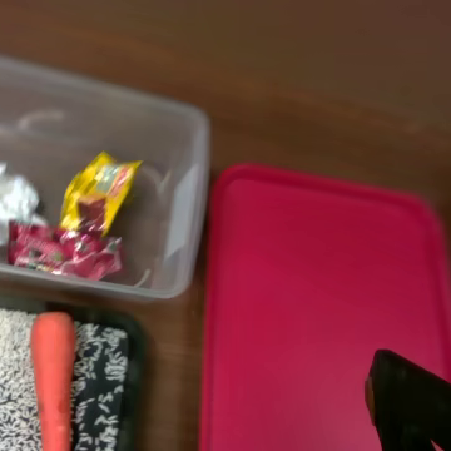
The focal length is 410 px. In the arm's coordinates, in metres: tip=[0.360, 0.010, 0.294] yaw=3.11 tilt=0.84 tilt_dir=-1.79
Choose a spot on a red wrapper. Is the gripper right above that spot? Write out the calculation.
Red wrapper: at (58, 251)
Spot straight below the gripper: (105, 379)
Offset right in the picture ≈ -0.053 m
Offset up in the picture ≈ 0.113 m
Picture right, in the arm's axes = (cos(yaw), sin(yaw)) = (cos(3.11), sin(3.11)) = (-1.000, 0.032)
Picture up, in the arm's axes = (-sin(yaw), cos(yaw)) = (-0.032, -1.000)
Move = offset right · picture right + offset up · picture up = -0.053 · (-1.000, 0.032) + 0.113 · (-0.032, -1.000) = (0.049, -0.115) m
Goal = tip + move = (0.360, 0.010) + (0.049, -0.115) = (0.409, -0.105) m
Length of the move = √(0.049² + (-0.115)²) = 0.125 m
Lined up (within 0.02 m)? 0.125 ≥ 0.02, so no
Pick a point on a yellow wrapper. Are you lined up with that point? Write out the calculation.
Yellow wrapper: at (100, 186)
Spot straight below the gripper: (105, 379)
Offset right in the picture ≈ -0.019 m
Offset up in the picture ≈ 0.180 m
Picture right, in the arm's axes = (cos(yaw), sin(yaw)) = (cos(3.11), sin(3.11)) = (-1.000, 0.032)
Picture up, in the arm's axes = (-sin(yaw), cos(yaw)) = (-0.032, -1.000)
Move = offset right · picture right + offset up · picture up = -0.019 · (-1.000, 0.032) + 0.180 · (-0.032, -1.000) = (0.013, -0.181) m
Goal = tip + move = (0.360, 0.010) + (0.013, -0.181) = (0.373, -0.171) m
Length of the move = √(0.013² + (-0.181)²) = 0.181 m
Lined up (within 0.02 m)? 0.181 ≥ 0.02, so no
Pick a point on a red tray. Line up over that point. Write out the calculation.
Red tray: at (328, 277)
Spot straight below the gripper: (105, 379)
Offset right in the picture ≈ 0.245 m
Offset up in the picture ≈ 0.111 m
Picture right, in the arm's axes = (cos(yaw), sin(yaw)) = (cos(3.11), sin(3.11)) = (-1.000, 0.032)
Picture up, in the arm's axes = (-sin(yaw), cos(yaw)) = (-0.032, -1.000)
Move = offset right · picture right + offset up · picture up = 0.245 · (-1.000, 0.032) + 0.111 · (-0.032, -1.000) = (-0.249, -0.103) m
Goal = tip + move = (0.360, 0.010) + (-0.249, -0.103) = (0.111, -0.093) m
Length of the move = √((-0.249)² + (-0.103)²) = 0.269 m
Lined up already (within 0.02 m)? 0.269 ≥ 0.02, so no
